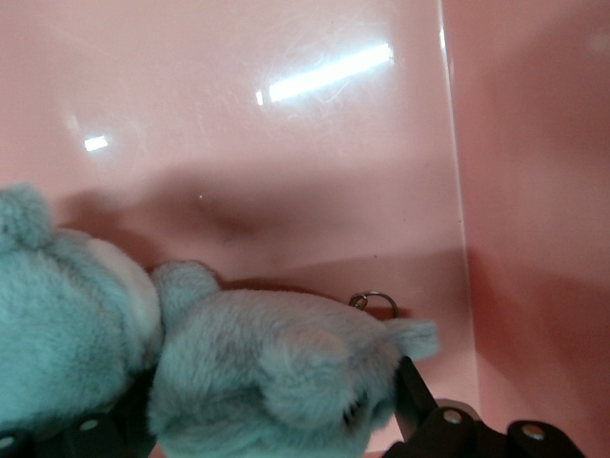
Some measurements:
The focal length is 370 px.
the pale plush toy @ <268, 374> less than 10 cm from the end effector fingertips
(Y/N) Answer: Y
